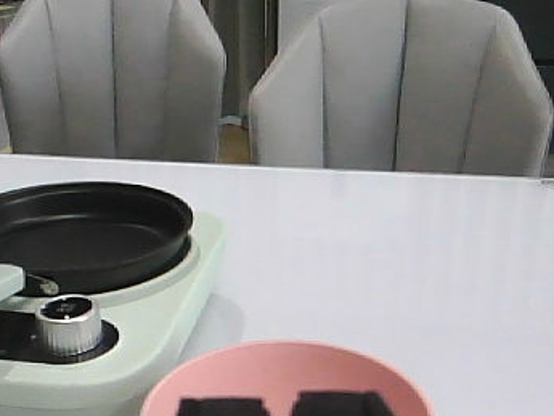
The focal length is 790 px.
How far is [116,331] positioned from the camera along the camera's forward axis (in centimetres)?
42.3

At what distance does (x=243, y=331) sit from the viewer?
54.7 cm

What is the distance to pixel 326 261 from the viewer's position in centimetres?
66.4

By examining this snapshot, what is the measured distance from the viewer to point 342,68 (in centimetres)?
133.6

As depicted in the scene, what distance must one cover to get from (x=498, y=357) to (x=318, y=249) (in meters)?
0.207

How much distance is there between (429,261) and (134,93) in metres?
1.253

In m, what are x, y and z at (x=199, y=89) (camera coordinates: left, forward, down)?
(0.167, 1.714, -0.256)

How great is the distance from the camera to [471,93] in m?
1.282

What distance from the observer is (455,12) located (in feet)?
4.306

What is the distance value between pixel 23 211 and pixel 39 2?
1272mm

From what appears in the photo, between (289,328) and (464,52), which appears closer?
(289,328)

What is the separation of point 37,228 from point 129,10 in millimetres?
1300

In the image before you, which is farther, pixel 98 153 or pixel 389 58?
pixel 98 153

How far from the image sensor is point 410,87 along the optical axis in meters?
1.334

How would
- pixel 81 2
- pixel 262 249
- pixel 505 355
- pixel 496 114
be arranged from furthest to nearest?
pixel 81 2 > pixel 496 114 > pixel 262 249 > pixel 505 355

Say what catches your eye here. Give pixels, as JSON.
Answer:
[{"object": "pink bowl", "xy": [395, 392]}]

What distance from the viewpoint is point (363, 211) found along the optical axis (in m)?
0.779

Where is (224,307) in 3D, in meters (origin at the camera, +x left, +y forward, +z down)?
(0.039, 0.581, 0.074)
